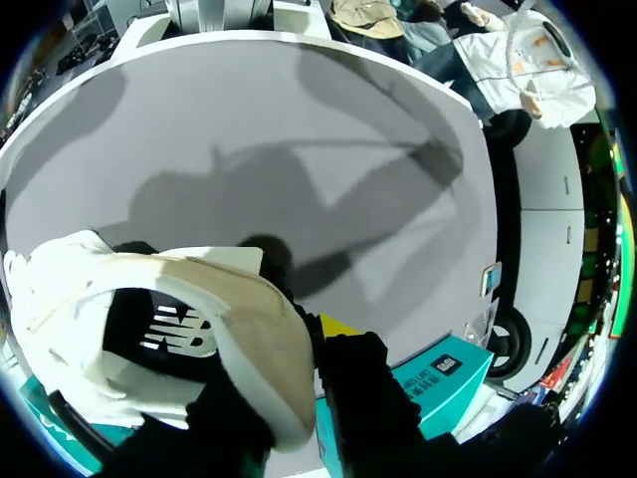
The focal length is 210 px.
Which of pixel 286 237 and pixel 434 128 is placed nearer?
pixel 286 237

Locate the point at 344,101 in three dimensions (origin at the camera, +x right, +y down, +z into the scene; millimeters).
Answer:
(51, -217, 279)

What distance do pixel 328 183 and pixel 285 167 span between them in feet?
0.203

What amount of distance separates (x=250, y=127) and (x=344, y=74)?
0.200 metres

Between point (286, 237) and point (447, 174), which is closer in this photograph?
point (286, 237)

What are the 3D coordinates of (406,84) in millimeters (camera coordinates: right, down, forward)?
(202, -331, 328)

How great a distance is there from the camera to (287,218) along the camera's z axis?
0.845 ft

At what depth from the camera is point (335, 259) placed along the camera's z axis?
28.2cm

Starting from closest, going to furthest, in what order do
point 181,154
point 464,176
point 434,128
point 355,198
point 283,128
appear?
point 181,154 → point 283,128 → point 355,198 → point 434,128 → point 464,176

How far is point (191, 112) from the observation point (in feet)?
0.679

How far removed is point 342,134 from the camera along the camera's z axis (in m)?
0.279

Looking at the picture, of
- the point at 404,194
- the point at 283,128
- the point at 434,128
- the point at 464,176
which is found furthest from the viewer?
the point at 464,176

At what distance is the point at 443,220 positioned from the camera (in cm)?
36.1

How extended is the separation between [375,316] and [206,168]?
0.322 meters

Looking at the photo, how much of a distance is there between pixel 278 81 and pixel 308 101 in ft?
0.184

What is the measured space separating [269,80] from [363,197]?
0.226 m

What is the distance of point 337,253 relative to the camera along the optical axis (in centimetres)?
28.3

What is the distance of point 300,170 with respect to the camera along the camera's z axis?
0.854ft

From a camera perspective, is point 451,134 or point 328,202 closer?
point 328,202

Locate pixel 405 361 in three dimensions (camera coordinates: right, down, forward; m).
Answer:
(0.192, 0.254, 0.350)

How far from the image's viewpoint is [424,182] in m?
0.338

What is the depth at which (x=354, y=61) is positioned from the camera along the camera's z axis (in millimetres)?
285
